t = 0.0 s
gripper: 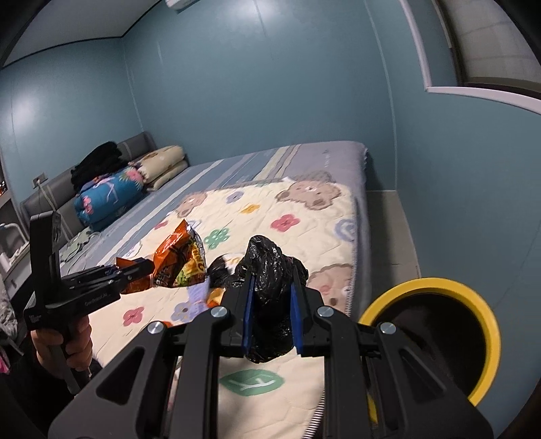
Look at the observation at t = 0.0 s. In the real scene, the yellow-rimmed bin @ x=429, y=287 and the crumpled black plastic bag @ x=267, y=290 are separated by thirty-four centimetres, point to point.
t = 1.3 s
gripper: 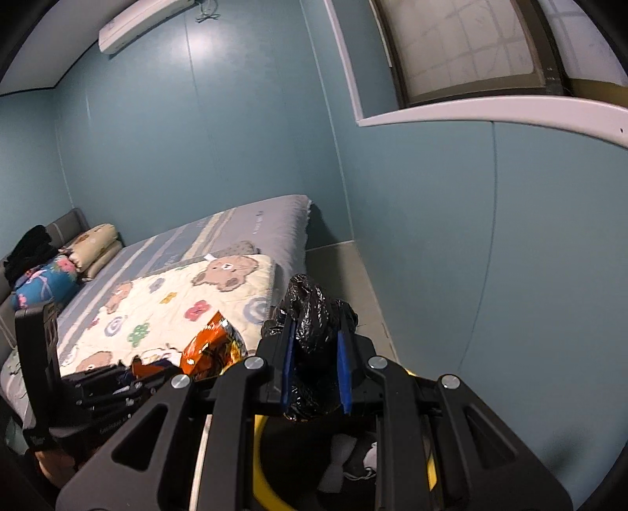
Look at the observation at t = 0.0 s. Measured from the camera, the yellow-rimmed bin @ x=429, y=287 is twenty-seven centimetres away.
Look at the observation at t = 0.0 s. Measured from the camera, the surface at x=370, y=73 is one hundred fifteen centimetres away.
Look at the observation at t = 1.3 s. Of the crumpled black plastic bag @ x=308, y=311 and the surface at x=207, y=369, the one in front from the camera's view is the crumpled black plastic bag @ x=308, y=311.
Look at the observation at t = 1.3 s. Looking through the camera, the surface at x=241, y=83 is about one hundred twenty-nine centimetres away.
